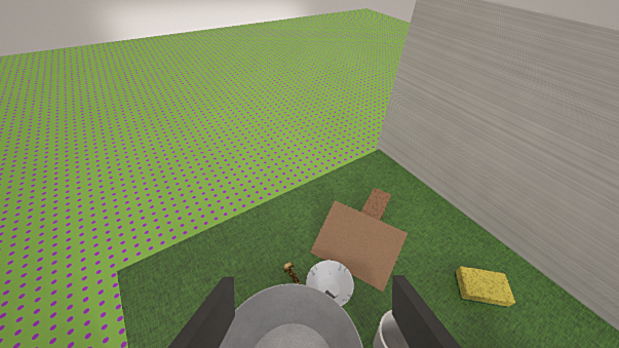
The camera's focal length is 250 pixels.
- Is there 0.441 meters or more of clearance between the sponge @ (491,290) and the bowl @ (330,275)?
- no
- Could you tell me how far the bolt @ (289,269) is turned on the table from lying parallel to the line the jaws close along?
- roughly 57°
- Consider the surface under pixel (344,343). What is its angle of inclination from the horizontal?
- roughly 75°
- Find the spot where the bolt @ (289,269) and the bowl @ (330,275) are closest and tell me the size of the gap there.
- roughly 0.020 meters
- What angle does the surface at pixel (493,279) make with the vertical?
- roughly 90°
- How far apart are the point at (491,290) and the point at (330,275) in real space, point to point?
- roughly 0.303 meters
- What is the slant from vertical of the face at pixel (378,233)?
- roughly 59°
